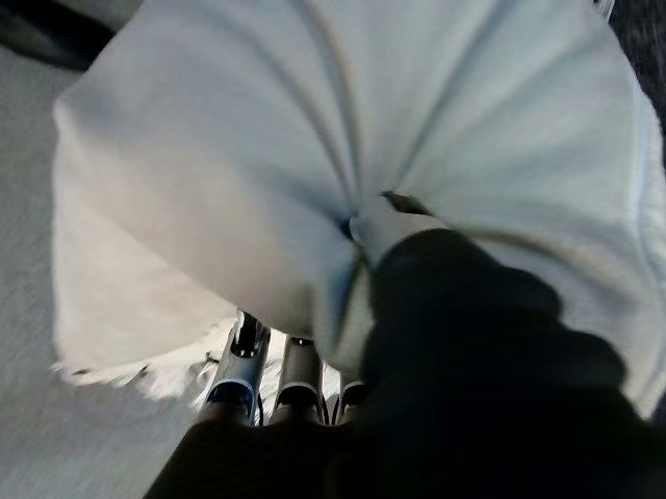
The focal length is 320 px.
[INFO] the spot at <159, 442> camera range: 30cm
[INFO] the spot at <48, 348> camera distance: 28cm
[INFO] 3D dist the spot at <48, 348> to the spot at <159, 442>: 13cm
